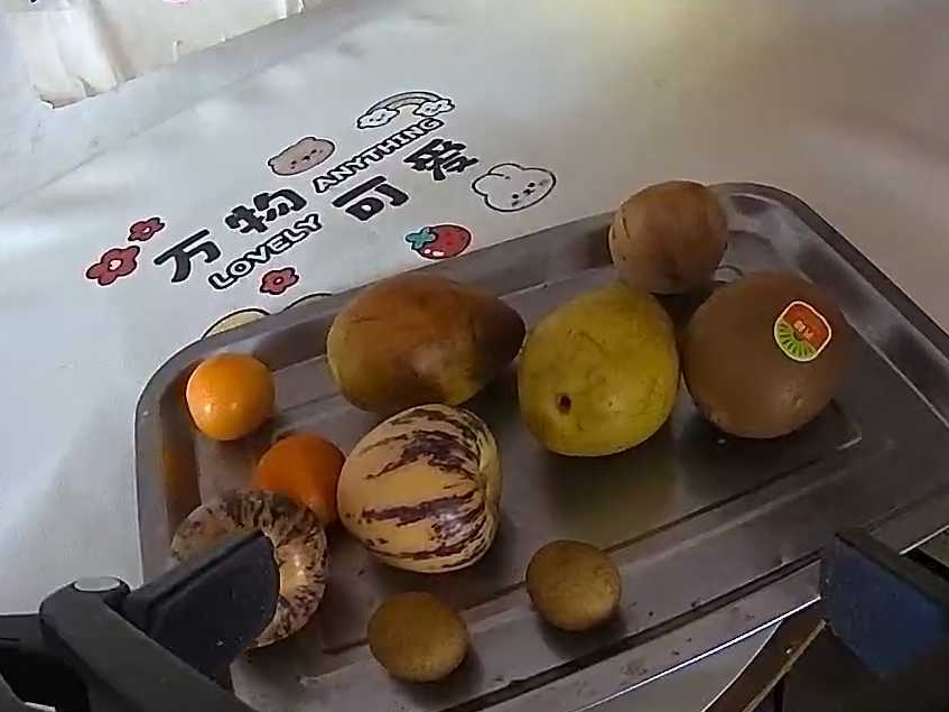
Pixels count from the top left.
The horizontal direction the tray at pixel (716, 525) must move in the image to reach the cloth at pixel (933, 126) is right.
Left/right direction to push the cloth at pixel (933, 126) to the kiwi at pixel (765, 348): left.
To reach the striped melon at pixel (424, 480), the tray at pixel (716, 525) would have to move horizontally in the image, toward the left.
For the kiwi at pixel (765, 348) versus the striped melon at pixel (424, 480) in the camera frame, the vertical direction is up.
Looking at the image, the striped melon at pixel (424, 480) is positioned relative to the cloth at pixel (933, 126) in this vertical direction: down.
